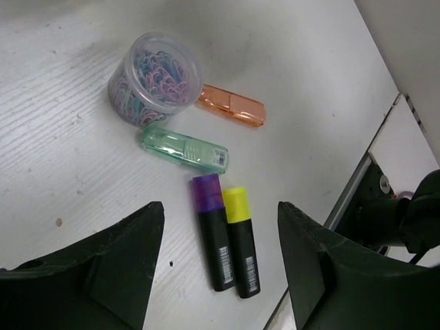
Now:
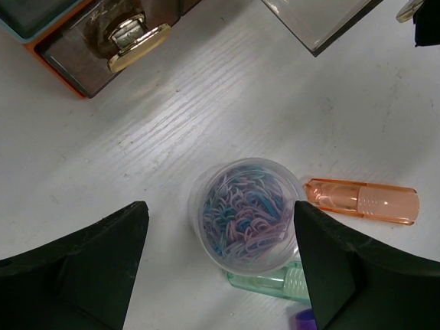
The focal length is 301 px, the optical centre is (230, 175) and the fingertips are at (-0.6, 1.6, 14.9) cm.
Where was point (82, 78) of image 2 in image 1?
out of view
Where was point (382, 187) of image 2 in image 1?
[244, 97]
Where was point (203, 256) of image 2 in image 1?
[122, 125]
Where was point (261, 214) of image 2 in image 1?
[169, 75]
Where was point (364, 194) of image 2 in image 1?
[233, 100]
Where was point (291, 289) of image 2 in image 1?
[190, 156]
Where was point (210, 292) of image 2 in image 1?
[126, 153]
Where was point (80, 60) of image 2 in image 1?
out of view
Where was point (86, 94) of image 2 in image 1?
out of view
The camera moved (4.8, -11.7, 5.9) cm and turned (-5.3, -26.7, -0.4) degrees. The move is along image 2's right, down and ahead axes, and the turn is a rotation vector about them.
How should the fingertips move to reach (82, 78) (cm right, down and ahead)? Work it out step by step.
Same point in image 1: out of view, so can't triangulate
Estimated depth ≈ 15.8 cm
Right of the camera = (x − centre x) × depth ÷ focal length = (82 − 230) × 15.8 ÷ 301 = -7.8 cm
Down from the camera = (y − centre y) × depth ÷ focal length = (78 − 175) × 15.8 ÷ 301 = -5.1 cm
From the fingertips = (right, down, depth) − fingertips = (-7.8, -5.1, 15.8) − (-0.6, 1.6, 14.9) = (-7.2, -6.7, 0.9) cm
If I closed now, would that point be between the fingertips? no
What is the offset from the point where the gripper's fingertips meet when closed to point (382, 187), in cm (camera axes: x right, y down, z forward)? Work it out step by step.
Same point in image 1: (244, 97)
Lens distortion: small
Corrected for the turn = (244, 97) rotated by (5.3, 26.7, 0.4) degrees = (403, 52)
Parallax in y = 52 − 187 = -135 px
Pixels from centre = 52 − 175 = -123 px
Depth = (focal length × move down − pixels from centre × move ahead) ÷ parallax = (301 × (-11.7) − (-123) × 5.9) ÷ (-135) = (-3521.7 − (-725.7)) ÷ (-135) = -2796 ÷ (-135) = 20.7 cm
Right of the camera = (x − centre x) × depth ÷ focal length = (382 − 230) × 20.7 ÷ 301 = 10.5 cm
Down from the camera = (y − centre y) × depth ÷ focal length = (187 − 175) × 20.7 ÷ 301 = 0.8 cm
From the fingertips = (right, down, depth) − fingertips = (10.5, 0.8, 20.7) − (-0.6, 1.6, 14.9) = (11.1, -0.8, 5.8) cm
If I closed now, would that point be between the fingertips? no
